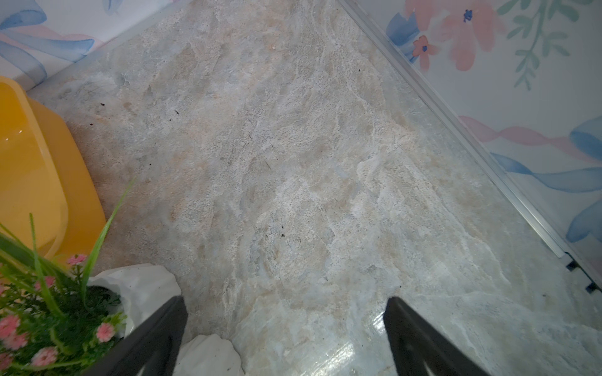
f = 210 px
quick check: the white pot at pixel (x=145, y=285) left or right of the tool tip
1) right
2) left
2
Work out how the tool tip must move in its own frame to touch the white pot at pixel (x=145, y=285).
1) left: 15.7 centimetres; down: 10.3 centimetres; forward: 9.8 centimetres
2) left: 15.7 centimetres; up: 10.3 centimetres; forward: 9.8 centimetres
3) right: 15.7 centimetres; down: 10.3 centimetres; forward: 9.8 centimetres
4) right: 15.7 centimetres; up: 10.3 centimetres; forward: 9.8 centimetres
1
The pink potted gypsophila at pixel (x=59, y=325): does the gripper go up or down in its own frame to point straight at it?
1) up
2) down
2
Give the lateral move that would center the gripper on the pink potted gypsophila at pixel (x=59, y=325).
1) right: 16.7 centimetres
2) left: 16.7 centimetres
2
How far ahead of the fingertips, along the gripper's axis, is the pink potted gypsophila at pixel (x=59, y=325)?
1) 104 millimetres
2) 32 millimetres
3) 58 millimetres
2
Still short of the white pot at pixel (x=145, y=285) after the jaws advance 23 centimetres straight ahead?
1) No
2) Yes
1
